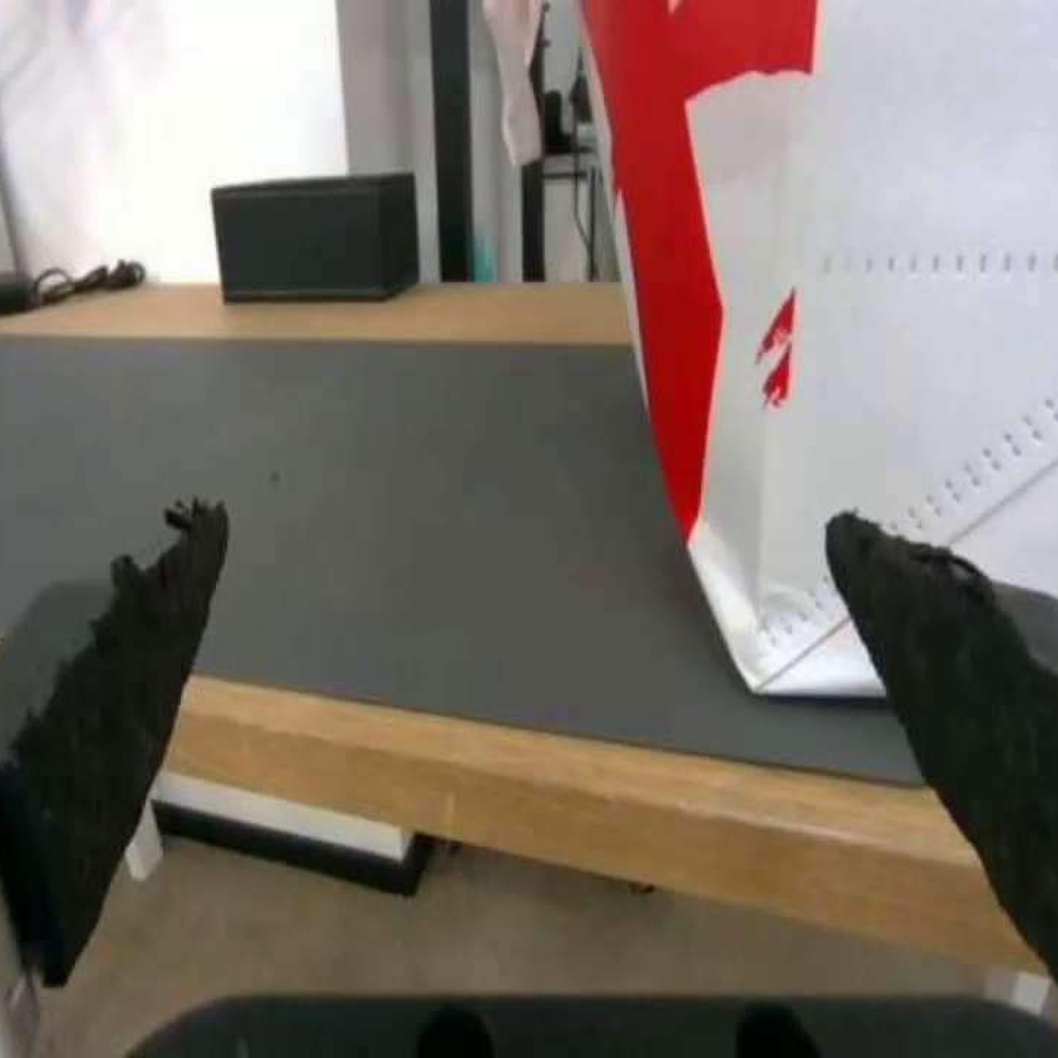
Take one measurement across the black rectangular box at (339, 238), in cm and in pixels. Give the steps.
True size ≈ 22.4 cm
Endpoints: (217, 246), (415, 234)
Size in the image = √((415 - 217)² + (246 - 234)²) = 198 px
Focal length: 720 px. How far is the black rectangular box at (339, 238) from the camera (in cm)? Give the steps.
Distance = focal length · true size / size in the image = 720 · 22.4 / 198 = 81.5 cm
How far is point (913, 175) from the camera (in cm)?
18.8
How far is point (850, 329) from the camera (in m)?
0.201
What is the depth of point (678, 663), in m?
0.267
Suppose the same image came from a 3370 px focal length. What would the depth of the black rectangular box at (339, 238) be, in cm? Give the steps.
Distance = focal length · true size / size in the image = 3370 · 22.4 / 198 = 381.3 cm
